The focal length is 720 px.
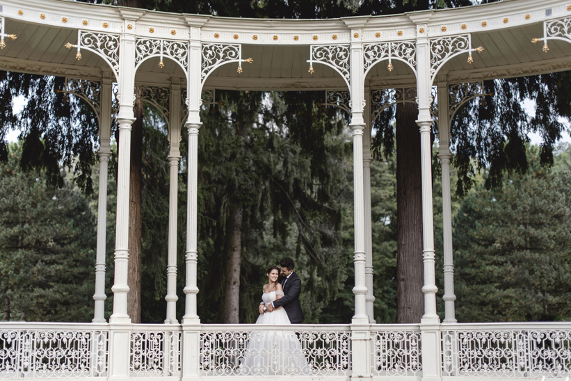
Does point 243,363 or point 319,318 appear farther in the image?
point 319,318

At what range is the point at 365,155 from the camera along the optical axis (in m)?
11.5

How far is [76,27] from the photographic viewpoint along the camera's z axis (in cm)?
933

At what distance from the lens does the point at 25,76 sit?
14.1m

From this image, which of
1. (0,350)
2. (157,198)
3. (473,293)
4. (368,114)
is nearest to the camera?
(0,350)

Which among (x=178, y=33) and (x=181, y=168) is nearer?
(x=178, y=33)

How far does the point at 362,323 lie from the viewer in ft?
29.5

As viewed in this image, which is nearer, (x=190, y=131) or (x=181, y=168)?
(x=190, y=131)

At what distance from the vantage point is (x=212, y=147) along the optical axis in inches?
730

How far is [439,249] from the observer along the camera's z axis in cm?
3183

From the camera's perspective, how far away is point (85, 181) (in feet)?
49.2

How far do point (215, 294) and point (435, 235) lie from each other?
14.9 metres

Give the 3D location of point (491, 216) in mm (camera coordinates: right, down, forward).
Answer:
(8129, 1030, 28355)

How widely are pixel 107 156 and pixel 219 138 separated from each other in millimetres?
8533

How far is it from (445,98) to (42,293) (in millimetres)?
18195

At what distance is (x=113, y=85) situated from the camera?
12.8 meters

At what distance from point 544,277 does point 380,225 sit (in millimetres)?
10496

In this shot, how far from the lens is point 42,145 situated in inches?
561

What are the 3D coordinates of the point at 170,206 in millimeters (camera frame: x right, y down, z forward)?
(-1751, 239, 10891)

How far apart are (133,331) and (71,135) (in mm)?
6732

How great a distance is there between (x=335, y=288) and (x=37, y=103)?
32.6 ft

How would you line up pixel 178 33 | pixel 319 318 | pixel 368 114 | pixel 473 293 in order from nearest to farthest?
pixel 178 33 → pixel 368 114 → pixel 473 293 → pixel 319 318

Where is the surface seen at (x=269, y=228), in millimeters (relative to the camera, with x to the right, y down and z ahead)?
(-619, 1465, 27628)
